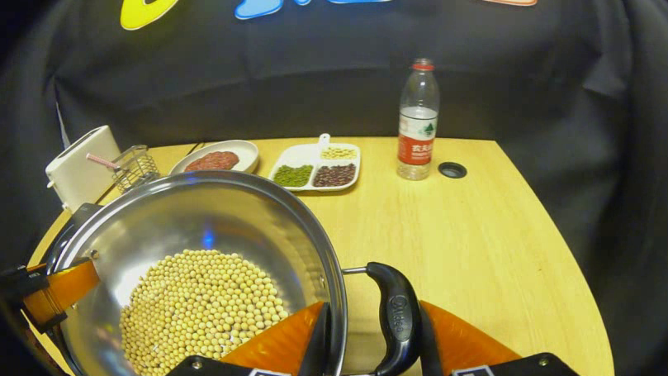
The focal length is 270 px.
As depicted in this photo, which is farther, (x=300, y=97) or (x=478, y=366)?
(x=300, y=97)

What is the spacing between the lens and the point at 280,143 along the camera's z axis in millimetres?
619

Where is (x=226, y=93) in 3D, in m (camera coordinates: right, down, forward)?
(-0.268, -0.260, 0.577)

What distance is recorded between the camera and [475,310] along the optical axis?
0.22m

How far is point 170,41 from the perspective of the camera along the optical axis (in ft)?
1.61

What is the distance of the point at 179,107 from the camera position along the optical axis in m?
0.62

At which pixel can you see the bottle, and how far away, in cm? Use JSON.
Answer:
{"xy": [419, 119], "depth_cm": 38.3}

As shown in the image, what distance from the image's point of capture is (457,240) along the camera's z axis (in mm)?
316

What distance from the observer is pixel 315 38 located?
47.2 centimetres

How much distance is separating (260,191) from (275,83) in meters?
0.45

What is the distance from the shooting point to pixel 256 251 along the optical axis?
0.22 meters

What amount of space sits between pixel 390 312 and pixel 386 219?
264 mm

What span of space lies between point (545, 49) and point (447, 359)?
64.2 centimetres

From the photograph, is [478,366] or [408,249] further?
[408,249]

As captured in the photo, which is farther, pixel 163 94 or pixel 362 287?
pixel 163 94

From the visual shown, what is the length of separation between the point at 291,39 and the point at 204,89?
26.5 cm

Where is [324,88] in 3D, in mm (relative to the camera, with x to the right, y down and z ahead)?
(-24, -246, 540)

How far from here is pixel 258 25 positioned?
46.4 centimetres
